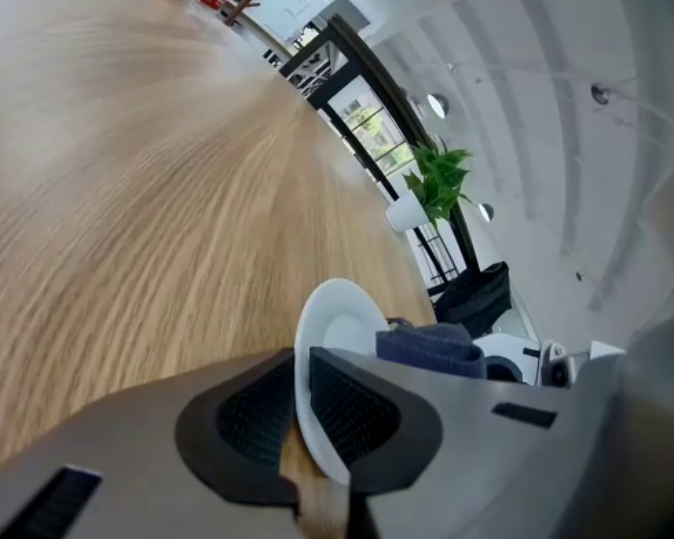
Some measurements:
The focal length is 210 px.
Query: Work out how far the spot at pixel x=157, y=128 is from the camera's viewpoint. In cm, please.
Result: 8.1 cm.
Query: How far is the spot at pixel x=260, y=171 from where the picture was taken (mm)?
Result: 158 mm.
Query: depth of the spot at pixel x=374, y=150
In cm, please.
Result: 588.6 cm.
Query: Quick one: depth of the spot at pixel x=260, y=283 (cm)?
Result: 11.4 cm.
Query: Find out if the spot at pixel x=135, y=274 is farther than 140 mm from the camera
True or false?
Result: False.
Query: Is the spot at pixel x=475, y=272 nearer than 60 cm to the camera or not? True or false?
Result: False.
